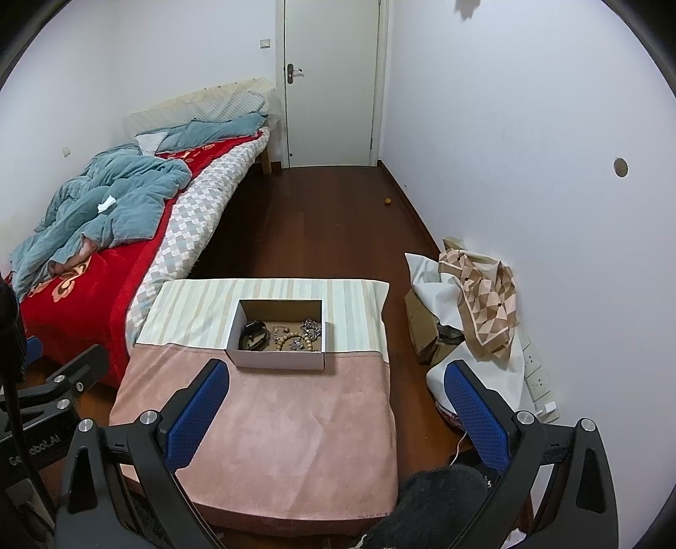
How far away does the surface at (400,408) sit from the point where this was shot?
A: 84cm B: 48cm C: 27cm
A

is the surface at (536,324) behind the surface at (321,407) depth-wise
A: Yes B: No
A

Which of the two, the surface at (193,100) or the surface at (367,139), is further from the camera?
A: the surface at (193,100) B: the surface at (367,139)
B

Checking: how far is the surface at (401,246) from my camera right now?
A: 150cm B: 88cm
A

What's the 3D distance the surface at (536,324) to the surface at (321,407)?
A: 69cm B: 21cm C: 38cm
A

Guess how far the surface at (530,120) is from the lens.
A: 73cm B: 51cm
B

